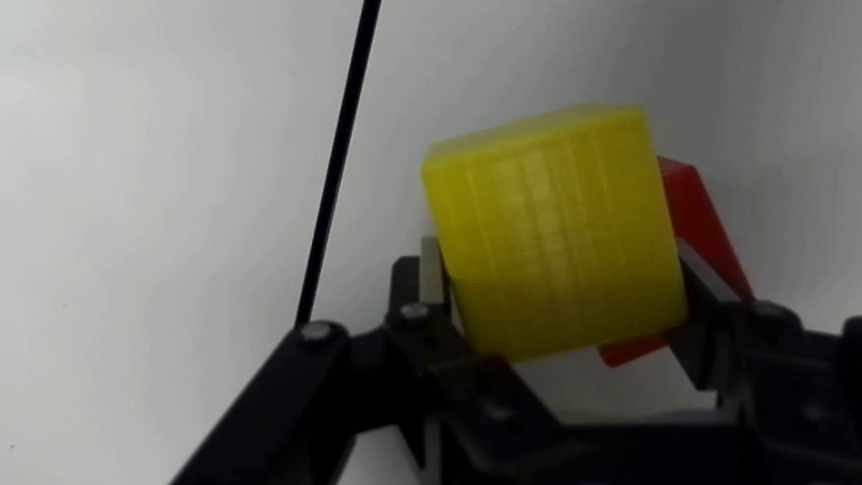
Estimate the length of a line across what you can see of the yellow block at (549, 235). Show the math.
Physical size ≈ 5.2 cm
Edge pixels: (445, 261), (666, 207)
Size in the image = sqrt((666 - 445)^2 + (261 - 207)^2) = 228 px
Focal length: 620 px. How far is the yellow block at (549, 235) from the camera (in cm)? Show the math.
Distance = focal length * physical size / size in the image = 620 * 5.2 / 228 = 14.1 cm
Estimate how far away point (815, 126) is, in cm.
27.2
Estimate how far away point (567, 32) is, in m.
0.276
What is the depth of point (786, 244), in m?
0.281
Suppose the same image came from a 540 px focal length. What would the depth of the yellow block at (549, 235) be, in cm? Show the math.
Distance = focal length * physical size / size in the image = 540 * 5.2 / 228 = 12.3 cm
